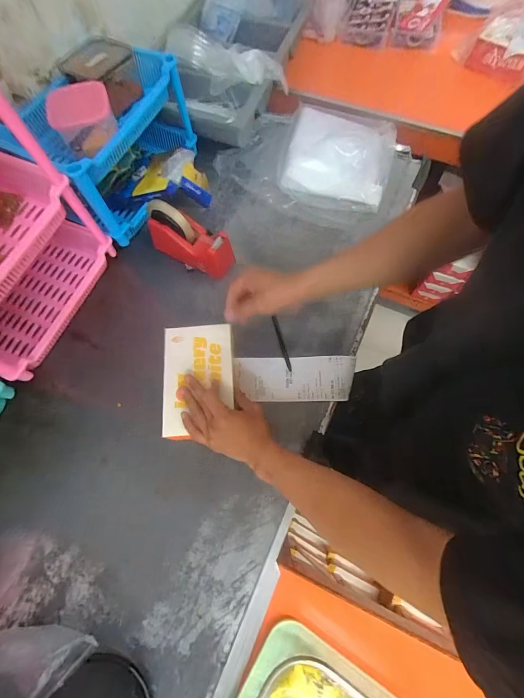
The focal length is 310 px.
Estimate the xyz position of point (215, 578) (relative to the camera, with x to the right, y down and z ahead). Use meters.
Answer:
(-0.067, 0.335, 0.455)

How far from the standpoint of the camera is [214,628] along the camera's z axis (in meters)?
0.43

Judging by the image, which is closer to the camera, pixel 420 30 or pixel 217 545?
pixel 217 545

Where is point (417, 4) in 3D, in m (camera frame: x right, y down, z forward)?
(0.429, -0.954, 0.863)

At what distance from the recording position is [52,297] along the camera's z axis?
0.61m

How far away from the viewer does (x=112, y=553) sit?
1.529ft

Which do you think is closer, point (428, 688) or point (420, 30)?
point (428, 688)

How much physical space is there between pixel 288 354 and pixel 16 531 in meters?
0.51

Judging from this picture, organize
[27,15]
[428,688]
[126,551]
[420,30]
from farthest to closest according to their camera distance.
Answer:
[420,30] → [428,688] → [27,15] → [126,551]

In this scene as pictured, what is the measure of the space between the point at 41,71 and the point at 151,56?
205 millimetres

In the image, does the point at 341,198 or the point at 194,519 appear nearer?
the point at 194,519

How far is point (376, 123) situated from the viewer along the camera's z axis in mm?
722

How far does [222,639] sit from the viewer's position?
431 mm

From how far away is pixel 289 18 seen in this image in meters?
0.74

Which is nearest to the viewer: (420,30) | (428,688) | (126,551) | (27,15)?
(126,551)

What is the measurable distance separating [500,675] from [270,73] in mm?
931

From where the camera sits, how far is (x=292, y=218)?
66.3 centimetres

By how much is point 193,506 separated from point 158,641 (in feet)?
0.56

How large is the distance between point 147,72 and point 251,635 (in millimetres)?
925

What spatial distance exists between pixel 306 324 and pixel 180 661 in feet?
1.75

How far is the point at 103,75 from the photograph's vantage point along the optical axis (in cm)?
54.0

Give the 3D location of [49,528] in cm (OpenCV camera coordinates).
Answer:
(-32.5, 27.5, 47.8)

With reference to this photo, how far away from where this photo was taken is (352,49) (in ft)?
2.75
